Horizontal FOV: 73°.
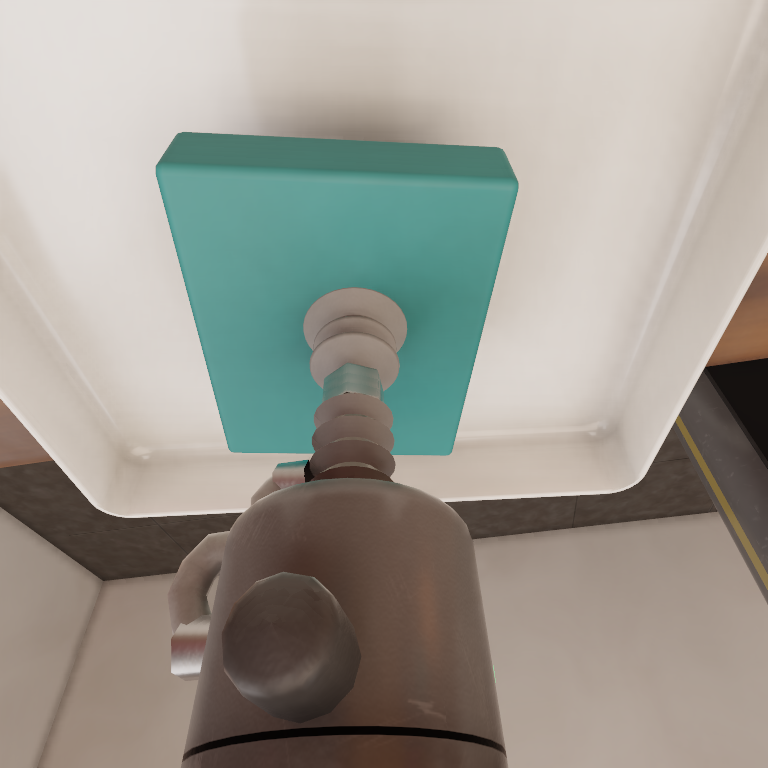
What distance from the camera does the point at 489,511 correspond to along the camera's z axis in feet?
5.550

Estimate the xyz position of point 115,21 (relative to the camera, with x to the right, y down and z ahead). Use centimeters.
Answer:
(-6.1, -8.3, 11.8)

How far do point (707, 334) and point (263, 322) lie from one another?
0.128m

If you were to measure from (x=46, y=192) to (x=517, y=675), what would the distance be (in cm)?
171.3

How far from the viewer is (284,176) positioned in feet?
0.320

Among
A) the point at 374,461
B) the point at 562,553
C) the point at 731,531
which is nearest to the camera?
the point at 374,461

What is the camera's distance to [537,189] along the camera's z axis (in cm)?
14.9

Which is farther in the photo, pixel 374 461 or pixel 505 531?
pixel 505 531

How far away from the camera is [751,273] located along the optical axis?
0.135m

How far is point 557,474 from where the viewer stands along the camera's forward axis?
216mm

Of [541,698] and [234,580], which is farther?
[541,698]

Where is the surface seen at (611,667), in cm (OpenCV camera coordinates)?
(65.3, 81.4, 148.5)

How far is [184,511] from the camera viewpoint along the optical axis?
213mm

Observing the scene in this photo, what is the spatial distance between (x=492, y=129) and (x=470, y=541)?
11.0 centimetres

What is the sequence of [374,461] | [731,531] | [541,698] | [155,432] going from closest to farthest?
[374,461]
[155,432]
[731,531]
[541,698]

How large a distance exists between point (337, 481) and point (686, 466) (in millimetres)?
1736

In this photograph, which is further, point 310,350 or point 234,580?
point 310,350

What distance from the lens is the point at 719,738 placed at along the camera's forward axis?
1.334 metres

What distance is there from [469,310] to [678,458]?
163.4 cm

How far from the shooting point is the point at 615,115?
5.33 inches

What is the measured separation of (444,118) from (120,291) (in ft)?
0.379

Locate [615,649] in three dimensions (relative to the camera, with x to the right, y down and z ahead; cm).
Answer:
(67.8, 77.7, 151.4)

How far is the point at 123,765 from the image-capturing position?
1544 mm
